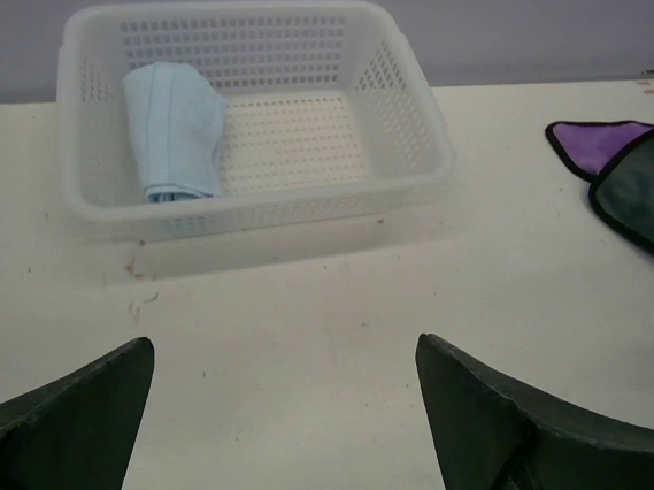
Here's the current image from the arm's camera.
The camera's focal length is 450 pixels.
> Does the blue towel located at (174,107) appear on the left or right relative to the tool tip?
left
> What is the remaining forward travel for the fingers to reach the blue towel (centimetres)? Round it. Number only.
33
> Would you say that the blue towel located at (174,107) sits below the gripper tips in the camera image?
no
